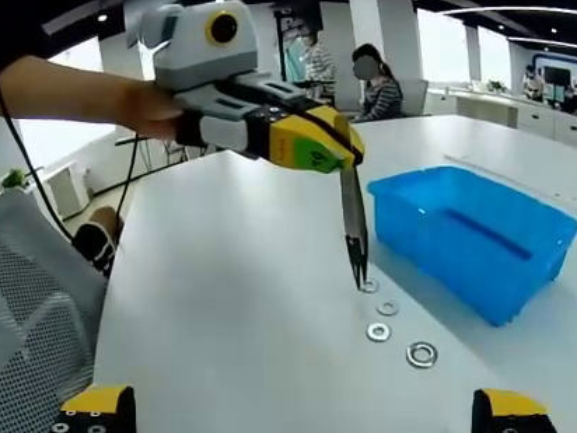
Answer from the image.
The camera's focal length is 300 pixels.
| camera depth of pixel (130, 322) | 0.215 meters |
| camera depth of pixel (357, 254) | 0.188 meters |
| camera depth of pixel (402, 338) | 0.163 meters |
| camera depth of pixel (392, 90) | 1.968 meters |
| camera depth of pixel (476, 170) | 0.424 meters |
